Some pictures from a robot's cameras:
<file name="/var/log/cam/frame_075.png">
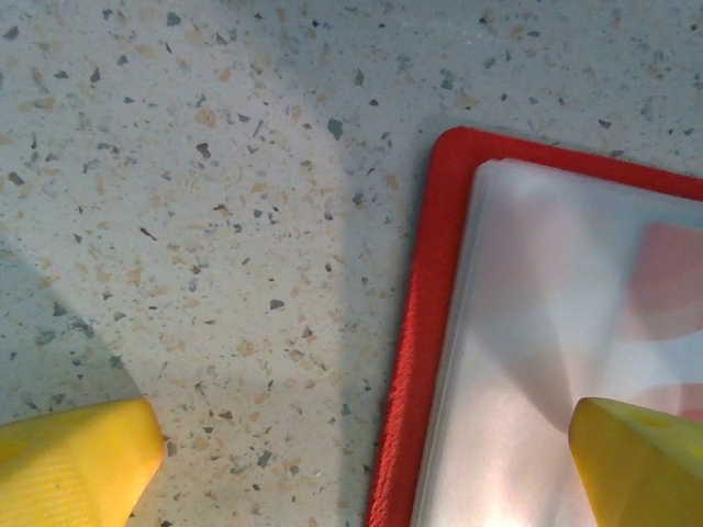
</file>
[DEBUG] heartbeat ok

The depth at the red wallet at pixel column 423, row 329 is 0.10m.
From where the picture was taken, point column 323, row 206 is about 0.09m away.
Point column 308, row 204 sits 0.09m from the camera.
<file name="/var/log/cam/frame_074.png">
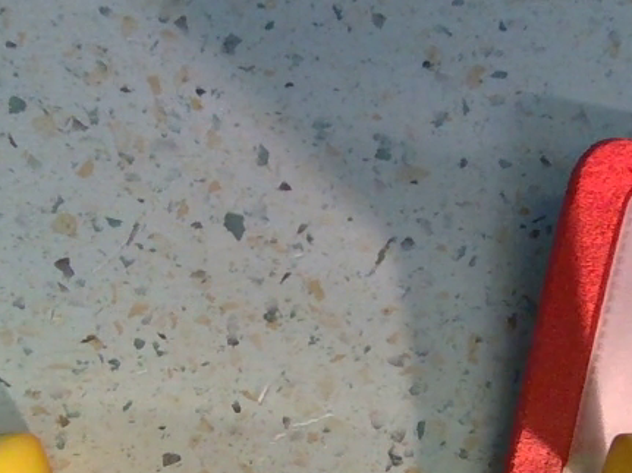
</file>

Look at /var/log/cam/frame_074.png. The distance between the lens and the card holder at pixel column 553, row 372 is 0.09m.
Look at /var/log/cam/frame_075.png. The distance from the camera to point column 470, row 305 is 0.10m.
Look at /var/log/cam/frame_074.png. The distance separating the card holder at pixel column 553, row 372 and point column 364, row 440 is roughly 0.03m.
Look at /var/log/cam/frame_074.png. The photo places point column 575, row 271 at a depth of 0.09m.
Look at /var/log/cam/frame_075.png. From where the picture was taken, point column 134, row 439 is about 0.09m away.
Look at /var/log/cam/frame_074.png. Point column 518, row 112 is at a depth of 0.10m.
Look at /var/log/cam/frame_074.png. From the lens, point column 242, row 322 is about 0.09m away.
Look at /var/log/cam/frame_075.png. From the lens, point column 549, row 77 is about 0.10m away.
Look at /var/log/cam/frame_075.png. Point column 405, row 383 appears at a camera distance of 0.10m.
